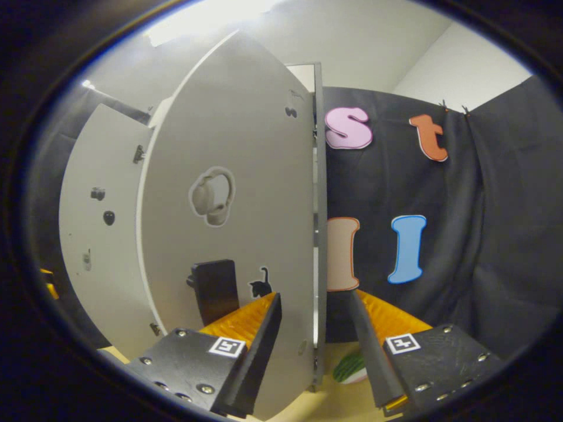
Query: From the camera, how far is the surface at (184,126) (inches)?
Result: about 4.5in
Query: Who is nearer to the camera, the surface at (221,152) or the surface at (425,294)?
Result: the surface at (221,152)
Query: please estimate depth for the surface at (219,326)
Report lengths in inches.
Result: about 3.5in
